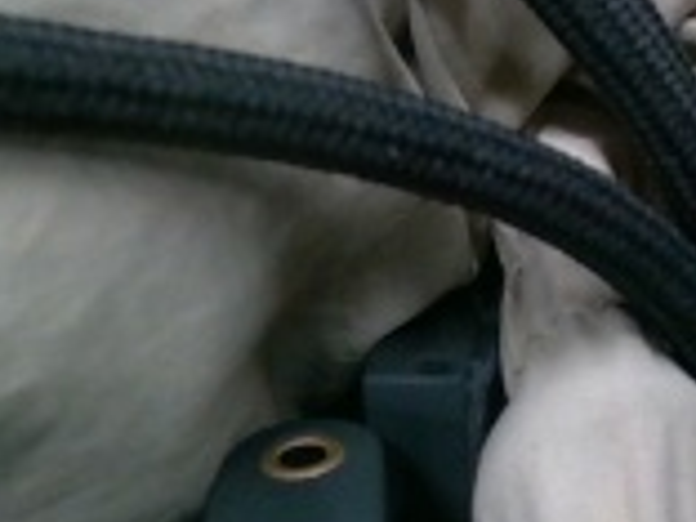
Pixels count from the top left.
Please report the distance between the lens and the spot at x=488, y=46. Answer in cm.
Looks like 7.8 centimetres.
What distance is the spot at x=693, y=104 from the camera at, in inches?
It's roughly 2.6 inches from the lens.
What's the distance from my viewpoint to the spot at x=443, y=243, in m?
Looks like 0.081 metres.
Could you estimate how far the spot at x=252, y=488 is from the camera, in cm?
7.0 centimetres, roughly.
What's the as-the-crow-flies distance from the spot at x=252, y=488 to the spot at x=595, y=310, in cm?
2.8 centimetres
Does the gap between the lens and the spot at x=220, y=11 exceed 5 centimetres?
Yes.
